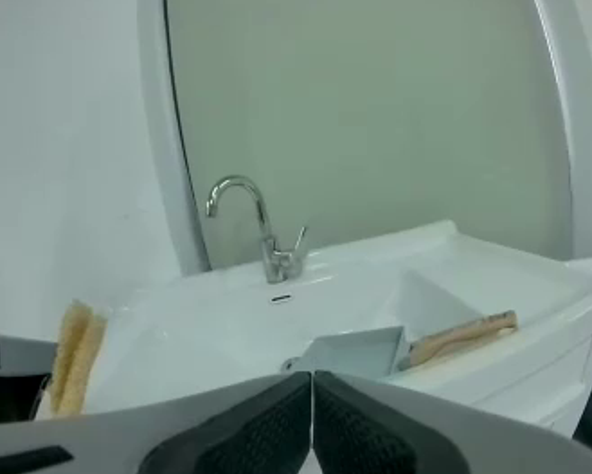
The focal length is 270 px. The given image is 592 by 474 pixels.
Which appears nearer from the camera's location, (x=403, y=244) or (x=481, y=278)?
(x=481, y=278)

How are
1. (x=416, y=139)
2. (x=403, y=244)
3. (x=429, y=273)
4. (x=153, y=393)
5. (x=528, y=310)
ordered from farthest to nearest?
(x=416, y=139) > (x=403, y=244) > (x=429, y=273) > (x=153, y=393) > (x=528, y=310)

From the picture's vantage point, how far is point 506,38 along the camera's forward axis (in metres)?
0.785

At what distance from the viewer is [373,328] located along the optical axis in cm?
60.3

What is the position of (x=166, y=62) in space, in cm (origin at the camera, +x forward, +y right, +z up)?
(75.0, -42.2, 56.0)

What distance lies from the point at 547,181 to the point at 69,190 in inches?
68.47

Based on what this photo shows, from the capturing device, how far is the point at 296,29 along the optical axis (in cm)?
75.7

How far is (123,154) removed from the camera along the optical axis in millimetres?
647

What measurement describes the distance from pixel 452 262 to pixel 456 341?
267 millimetres

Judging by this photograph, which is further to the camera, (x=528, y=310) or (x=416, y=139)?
(x=416, y=139)

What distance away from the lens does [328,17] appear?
0.754m

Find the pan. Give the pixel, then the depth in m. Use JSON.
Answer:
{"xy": [355, 355], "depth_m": 0.500}

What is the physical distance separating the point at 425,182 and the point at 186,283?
31.58 inches

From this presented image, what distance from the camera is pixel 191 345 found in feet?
1.908

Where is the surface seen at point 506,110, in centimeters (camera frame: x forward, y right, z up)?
(83.3, 81.2, 49.6)

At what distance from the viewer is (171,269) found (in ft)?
2.280

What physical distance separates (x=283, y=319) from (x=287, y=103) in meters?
0.630

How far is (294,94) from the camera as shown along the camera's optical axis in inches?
31.12
